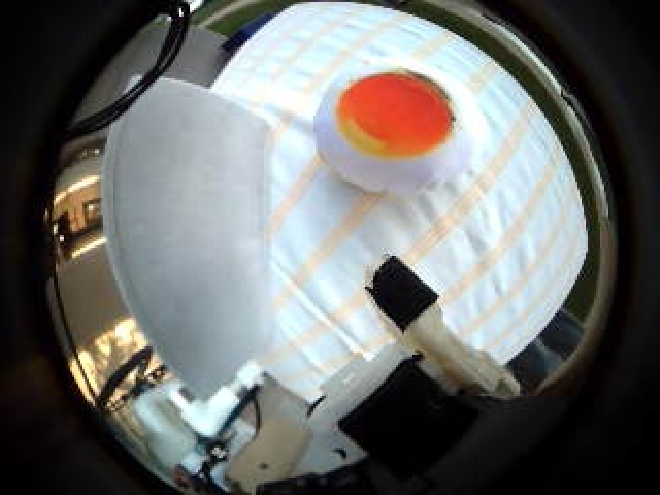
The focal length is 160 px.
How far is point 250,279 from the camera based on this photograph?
0.574 feet

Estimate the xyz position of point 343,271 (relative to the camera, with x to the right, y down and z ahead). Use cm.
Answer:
(1.6, 3.0, 16.7)

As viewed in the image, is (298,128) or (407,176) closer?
(407,176)

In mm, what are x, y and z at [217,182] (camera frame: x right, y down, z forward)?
(-95, -52, 113)

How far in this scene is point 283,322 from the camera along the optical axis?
22.4 cm

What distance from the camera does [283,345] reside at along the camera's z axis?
0.799ft

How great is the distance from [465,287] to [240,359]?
11.22 inches

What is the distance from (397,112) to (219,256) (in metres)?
0.17

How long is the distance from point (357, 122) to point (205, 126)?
11.7cm

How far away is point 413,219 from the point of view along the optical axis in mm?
130

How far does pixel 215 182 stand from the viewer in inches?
4.35

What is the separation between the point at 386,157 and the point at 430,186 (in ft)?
0.11

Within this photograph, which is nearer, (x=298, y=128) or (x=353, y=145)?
(x=353, y=145)

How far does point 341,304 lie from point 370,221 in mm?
101

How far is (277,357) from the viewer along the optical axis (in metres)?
0.27

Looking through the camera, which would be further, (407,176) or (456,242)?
(456,242)

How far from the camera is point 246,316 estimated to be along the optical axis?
17.4cm

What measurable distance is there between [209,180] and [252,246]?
0.286 feet

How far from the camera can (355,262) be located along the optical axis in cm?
16.0

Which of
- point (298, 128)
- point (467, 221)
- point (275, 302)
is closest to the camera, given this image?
point (467, 221)

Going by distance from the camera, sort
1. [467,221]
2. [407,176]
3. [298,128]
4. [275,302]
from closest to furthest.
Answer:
[407,176], [467,221], [298,128], [275,302]

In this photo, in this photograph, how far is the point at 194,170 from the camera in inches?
3.51

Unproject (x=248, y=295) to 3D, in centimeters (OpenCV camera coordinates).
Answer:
(-9.7, 6.4, 17.4)
